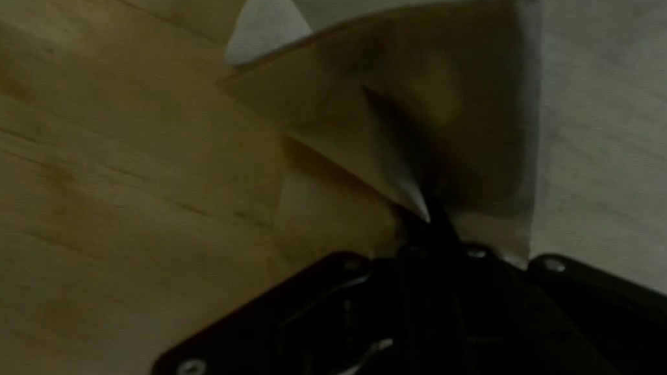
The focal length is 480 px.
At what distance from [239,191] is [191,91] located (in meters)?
0.040

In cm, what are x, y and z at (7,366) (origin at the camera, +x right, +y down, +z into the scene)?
(-13.4, 7.4, 19.6)

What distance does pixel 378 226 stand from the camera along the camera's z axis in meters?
0.175

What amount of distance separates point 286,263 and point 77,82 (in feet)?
0.328

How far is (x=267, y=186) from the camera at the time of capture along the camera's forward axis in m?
0.175

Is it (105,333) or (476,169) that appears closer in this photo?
(476,169)

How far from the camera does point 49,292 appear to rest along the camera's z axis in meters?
0.188

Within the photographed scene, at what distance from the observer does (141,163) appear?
6.88 inches

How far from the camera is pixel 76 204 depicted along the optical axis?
7.06 inches

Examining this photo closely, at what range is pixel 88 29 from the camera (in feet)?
0.542

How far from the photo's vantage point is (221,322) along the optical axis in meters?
0.099

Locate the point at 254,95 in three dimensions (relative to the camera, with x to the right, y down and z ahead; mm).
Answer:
(-27, -32, 162)

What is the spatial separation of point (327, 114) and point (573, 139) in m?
0.086

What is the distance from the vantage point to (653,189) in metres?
0.169

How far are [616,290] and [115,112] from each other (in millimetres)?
164

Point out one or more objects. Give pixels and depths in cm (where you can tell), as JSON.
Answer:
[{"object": "napkin", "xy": [482, 67]}, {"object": "counter", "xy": [61, 256], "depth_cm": 18.4}]

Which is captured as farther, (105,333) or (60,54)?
(105,333)
